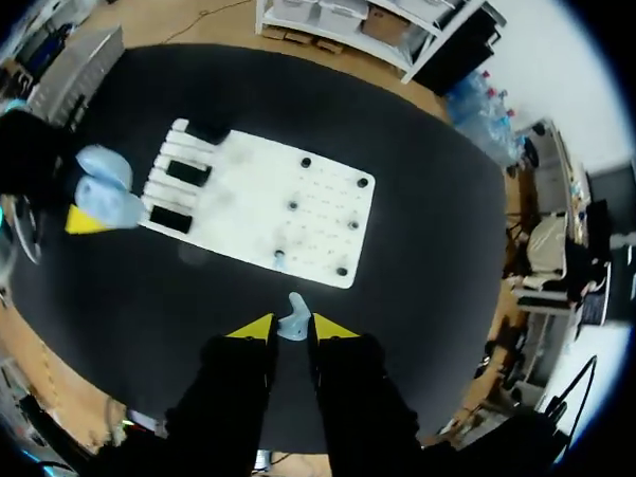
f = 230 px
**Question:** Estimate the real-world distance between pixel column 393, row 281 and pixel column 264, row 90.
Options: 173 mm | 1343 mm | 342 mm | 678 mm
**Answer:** 342 mm

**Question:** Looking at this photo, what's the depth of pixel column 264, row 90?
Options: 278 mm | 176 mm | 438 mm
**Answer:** 278 mm

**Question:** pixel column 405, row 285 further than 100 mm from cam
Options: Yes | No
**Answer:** Yes

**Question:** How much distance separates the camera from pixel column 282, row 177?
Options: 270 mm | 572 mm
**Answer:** 270 mm

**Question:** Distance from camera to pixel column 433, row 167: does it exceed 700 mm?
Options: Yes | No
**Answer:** No

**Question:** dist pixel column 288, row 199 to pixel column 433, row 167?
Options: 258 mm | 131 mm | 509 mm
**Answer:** 258 mm

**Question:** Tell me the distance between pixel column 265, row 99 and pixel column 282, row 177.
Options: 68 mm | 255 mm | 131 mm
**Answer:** 131 mm

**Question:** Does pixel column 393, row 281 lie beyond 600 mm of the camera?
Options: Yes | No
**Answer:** No

